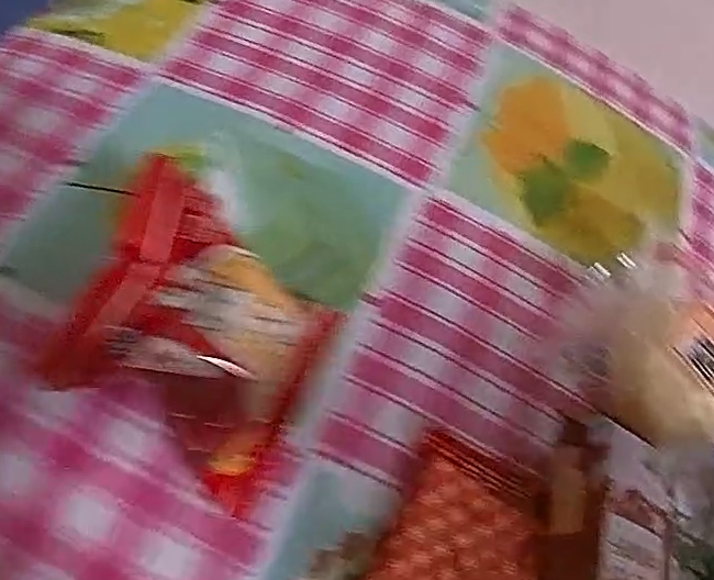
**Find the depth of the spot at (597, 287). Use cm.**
I'd estimate 23.4 centimeters.

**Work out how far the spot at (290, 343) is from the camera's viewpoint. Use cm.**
Close to 16.8 centimeters.

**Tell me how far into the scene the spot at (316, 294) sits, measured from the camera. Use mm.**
Roughly 227 millimeters from the viewpoint.

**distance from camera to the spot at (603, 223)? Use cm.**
Looks like 28.9 centimeters.

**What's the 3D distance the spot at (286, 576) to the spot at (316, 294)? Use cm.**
That's roughly 9.4 centimeters.

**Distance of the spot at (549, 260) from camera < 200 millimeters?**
no

